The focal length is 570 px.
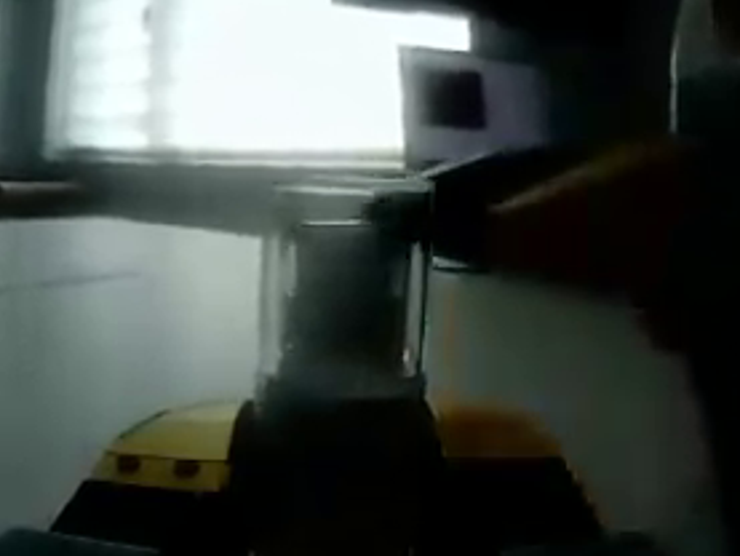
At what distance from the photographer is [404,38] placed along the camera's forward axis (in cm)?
139.3

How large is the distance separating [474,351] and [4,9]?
2.849 meters

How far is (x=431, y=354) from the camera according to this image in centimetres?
41.0

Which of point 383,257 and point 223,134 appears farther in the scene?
point 223,134

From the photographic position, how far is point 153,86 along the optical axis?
1783 millimetres

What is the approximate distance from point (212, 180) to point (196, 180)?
67 mm

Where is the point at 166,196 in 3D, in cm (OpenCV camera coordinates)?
(-65.8, -25.2, 175.9)

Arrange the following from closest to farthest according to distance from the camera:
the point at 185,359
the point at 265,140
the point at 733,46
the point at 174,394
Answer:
the point at 733,46, the point at 174,394, the point at 185,359, the point at 265,140

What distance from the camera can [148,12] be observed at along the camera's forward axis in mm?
1760

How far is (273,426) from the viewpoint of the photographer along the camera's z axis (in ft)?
0.318

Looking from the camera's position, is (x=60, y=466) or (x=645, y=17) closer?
(x=60, y=466)

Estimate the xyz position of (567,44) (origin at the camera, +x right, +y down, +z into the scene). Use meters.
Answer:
(0.428, -0.466, 1.075)

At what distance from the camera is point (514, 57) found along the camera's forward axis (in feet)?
3.615

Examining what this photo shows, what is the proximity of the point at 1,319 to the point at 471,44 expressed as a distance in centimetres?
106.2

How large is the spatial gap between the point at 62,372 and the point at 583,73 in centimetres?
109.7

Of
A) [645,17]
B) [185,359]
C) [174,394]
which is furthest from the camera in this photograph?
[645,17]

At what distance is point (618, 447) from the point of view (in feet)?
0.815

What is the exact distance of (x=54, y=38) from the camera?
1976 mm

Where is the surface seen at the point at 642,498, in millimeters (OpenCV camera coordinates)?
(110, 94, 201)

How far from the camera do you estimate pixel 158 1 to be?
1738mm

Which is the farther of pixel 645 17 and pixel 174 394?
pixel 645 17

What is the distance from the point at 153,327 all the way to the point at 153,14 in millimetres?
1735
